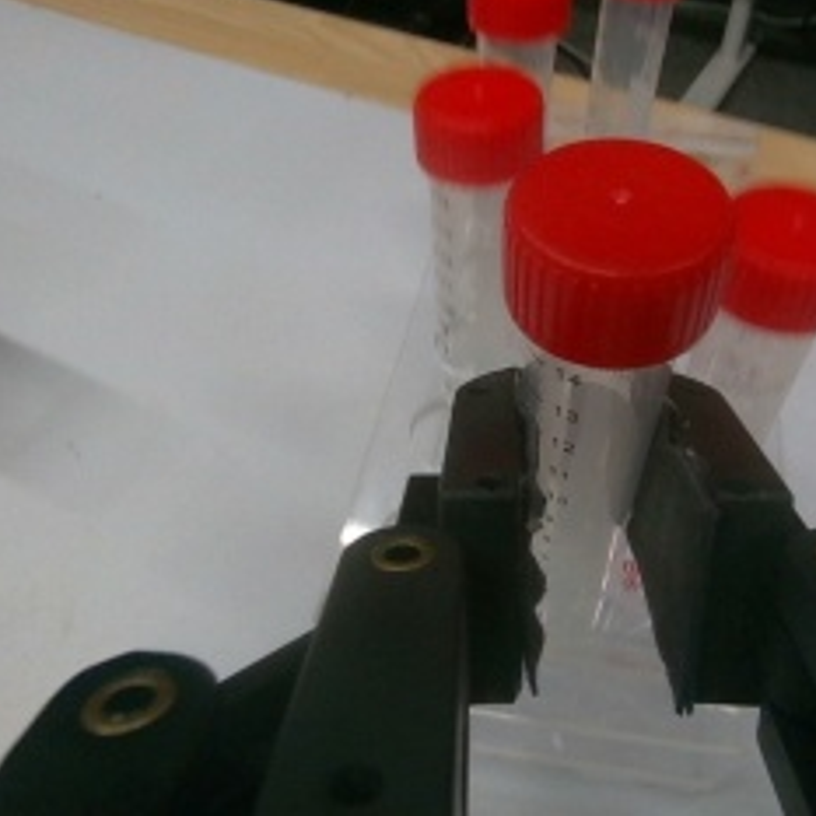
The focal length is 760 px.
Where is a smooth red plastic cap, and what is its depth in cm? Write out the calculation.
Position in the image: (803, 246)
Edges: (790, 329), (808, 190)
Size in pixels = sqrt((808 - 790)**2 + (329 - 190)**2) = 140 px
Physical size ~ 1.9 cm
Depth = focal length * physical size / size in pixels = 760 * 1.9 / 140 = 10.3 cm
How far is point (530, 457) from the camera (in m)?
0.084
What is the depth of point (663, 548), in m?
0.085
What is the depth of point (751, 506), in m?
0.072
